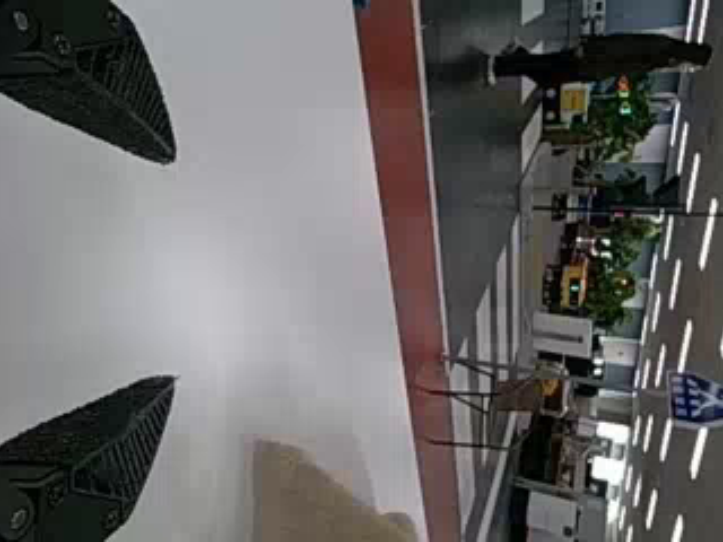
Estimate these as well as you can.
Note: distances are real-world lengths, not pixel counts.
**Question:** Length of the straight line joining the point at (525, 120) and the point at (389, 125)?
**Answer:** Around 483 cm.

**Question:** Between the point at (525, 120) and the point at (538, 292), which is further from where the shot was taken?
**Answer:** The point at (538, 292), I'd say.

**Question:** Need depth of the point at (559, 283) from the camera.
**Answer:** The camera is 940 cm from the point at (559, 283).

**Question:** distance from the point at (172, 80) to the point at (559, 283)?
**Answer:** Around 987 cm.

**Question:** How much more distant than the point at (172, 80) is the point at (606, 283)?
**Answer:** The gap is 1016 cm.

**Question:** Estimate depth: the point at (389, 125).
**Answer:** It's roughly 261 cm from the lens.

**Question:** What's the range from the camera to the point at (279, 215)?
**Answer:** I'd estimate 48 cm.

